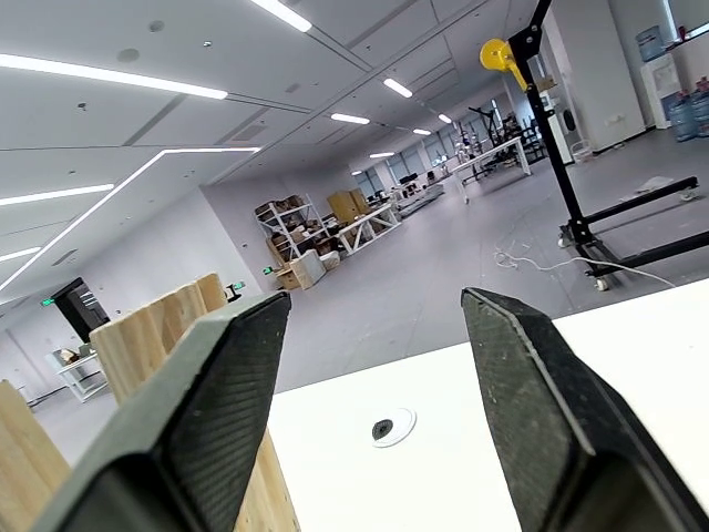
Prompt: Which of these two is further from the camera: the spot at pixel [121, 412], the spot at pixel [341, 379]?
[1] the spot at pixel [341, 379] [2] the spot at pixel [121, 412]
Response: 1

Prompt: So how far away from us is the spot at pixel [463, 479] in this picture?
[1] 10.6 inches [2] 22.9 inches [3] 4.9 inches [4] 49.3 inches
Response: 1

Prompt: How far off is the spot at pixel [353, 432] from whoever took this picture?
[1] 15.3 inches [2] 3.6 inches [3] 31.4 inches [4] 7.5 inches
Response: 1

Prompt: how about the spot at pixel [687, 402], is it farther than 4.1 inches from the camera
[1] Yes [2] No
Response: 1

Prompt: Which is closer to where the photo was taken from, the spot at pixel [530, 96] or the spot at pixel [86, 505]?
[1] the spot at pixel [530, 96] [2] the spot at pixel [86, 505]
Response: 2

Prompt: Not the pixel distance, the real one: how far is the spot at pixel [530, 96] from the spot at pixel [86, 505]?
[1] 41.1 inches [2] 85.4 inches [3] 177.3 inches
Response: 2

